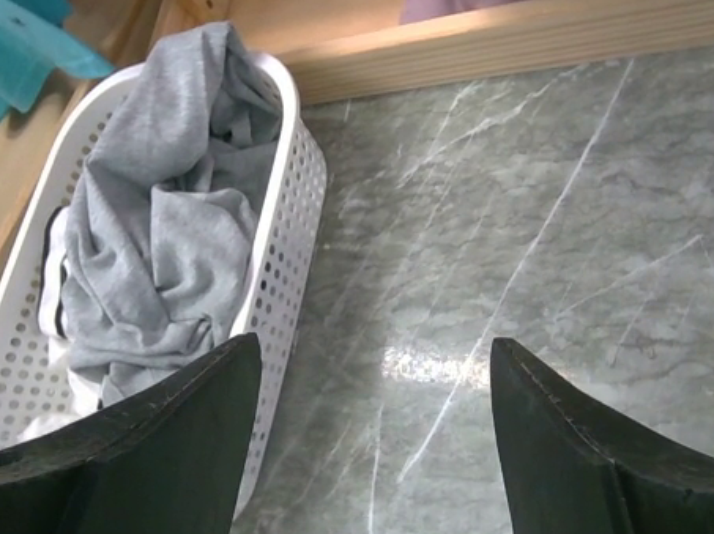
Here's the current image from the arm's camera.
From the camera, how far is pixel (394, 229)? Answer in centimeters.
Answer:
Approximately 43.4cm
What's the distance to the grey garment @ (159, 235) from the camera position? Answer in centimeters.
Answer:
Approximately 37.0cm
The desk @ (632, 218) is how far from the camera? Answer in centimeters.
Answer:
Approximately 35.7cm
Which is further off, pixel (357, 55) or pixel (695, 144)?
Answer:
Pixel (357, 55)
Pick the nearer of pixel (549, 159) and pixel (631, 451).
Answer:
Pixel (631, 451)
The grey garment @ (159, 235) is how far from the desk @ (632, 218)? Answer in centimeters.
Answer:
Approximately 27.9cm
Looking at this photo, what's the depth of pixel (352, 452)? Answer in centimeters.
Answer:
Approximately 39.2cm
